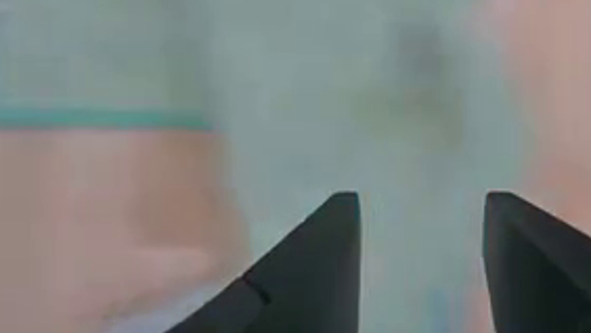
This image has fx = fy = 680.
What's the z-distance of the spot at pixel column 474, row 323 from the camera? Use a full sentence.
Relative to the camera, the spot at pixel column 474, row 323 sits at a depth of 13.5 in.
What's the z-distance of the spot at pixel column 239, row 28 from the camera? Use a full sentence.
Relative to the camera, the spot at pixel column 239, row 28 sits at a depth of 12.0 in.
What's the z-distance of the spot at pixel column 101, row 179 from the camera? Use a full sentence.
Relative to the camera, the spot at pixel column 101, row 179 sits at a depth of 11.7 in.
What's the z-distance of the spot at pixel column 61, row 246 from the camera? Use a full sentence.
Relative to the camera, the spot at pixel column 61, row 246 sits at a depth of 11.6 in.
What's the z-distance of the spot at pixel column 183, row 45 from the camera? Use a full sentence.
Relative to the camera, the spot at pixel column 183, row 45 sits at a depth of 11.8 in.
